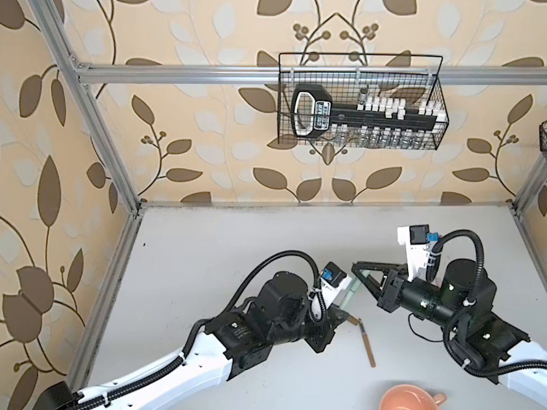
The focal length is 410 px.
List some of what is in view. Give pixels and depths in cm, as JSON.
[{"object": "black white remote tool", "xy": [313, 112], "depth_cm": 84.4}]
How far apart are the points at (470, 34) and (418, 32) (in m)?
0.114
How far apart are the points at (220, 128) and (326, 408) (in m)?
0.726
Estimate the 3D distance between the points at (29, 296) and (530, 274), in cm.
118.1
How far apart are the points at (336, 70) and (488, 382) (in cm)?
70.6
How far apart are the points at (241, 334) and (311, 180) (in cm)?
69.9
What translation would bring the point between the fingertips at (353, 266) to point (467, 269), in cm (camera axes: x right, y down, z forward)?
14.8, -0.3, -14.3
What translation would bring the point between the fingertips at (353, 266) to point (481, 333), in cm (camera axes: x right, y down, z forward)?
17.4, 9.2, -13.0
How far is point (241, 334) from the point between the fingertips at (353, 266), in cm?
25.4
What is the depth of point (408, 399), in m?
0.813
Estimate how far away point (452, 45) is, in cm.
88.9
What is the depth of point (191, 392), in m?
0.520
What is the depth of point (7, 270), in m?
0.756
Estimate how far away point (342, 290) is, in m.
0.678
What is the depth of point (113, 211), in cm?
117.6
